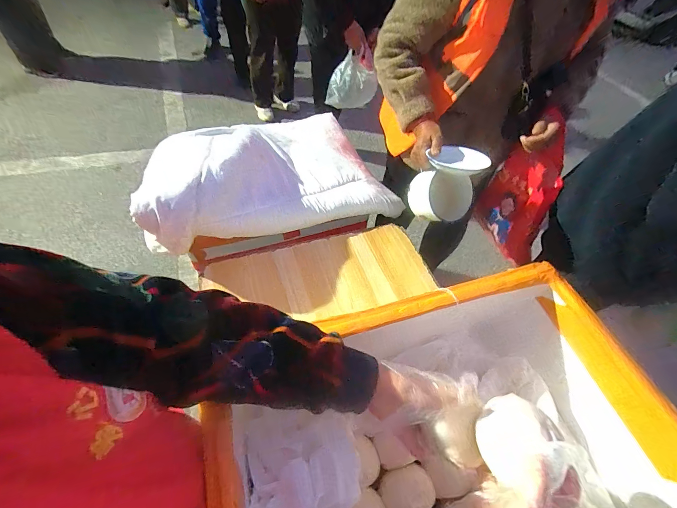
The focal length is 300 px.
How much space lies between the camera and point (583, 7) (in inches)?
25.78

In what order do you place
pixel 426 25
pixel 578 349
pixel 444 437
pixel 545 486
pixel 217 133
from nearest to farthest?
1. pixel 545 486
2. pixel 444 437
3. pixel 578 349
4. pixel 426 25
5. pixel 217 133

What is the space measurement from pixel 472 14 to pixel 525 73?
0.191 meters

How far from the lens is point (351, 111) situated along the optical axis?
210.0 cm

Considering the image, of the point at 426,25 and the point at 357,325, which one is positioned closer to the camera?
the point at 357,325

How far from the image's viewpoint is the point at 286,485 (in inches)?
14.37

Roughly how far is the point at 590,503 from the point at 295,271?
695 millimetres

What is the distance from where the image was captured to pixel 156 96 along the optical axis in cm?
213.8

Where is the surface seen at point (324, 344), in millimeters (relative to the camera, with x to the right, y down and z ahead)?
(-16, 99, 334)

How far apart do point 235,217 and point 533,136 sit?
29.47 inches

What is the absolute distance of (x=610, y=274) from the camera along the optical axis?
70.2 cm

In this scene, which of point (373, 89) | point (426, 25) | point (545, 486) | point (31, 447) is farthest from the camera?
point (373, 89)

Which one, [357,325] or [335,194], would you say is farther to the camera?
[335,194]

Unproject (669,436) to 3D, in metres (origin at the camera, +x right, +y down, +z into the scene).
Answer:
(0.435, 0.240, 0.400)

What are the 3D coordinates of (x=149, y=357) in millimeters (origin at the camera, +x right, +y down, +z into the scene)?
(-148, 81, 238)

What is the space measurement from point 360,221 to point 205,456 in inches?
31.77

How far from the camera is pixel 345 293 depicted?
758mm

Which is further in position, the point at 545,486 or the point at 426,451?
the point at 426,451

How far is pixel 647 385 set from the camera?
43.7cm

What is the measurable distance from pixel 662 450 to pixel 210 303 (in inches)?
23.66

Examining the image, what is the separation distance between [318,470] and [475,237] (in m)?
0.950

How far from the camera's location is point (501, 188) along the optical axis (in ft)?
3.051

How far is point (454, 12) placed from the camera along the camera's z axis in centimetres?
65.9
